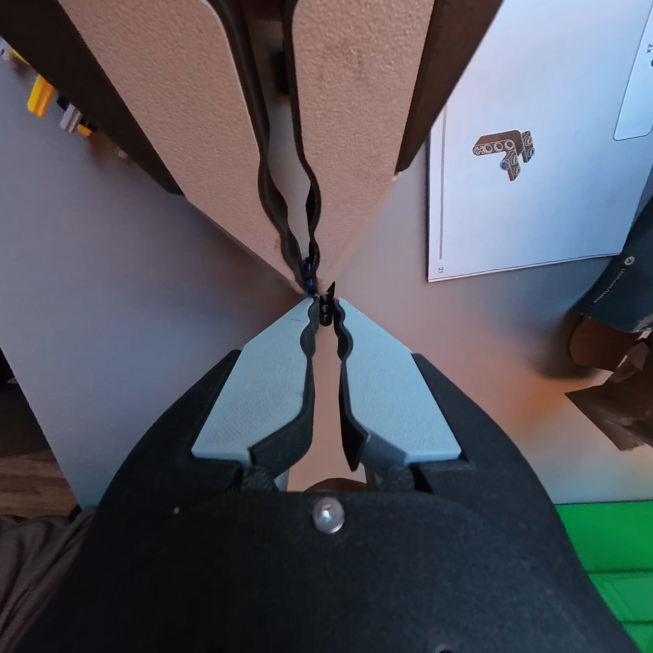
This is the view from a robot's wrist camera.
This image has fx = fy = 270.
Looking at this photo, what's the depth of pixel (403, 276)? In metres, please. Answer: Maybe 0.156 metres.
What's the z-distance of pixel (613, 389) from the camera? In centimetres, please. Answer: It's roughly 17.1 centimetres from the lens.
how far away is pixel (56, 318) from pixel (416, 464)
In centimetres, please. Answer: The distance is about 21.5 centimetres.
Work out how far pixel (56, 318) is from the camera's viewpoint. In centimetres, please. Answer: The depth is 16.7 centimetres.
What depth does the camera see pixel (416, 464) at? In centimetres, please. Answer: I'd estimate 6.3 centimetres.
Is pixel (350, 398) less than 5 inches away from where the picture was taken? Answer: yes
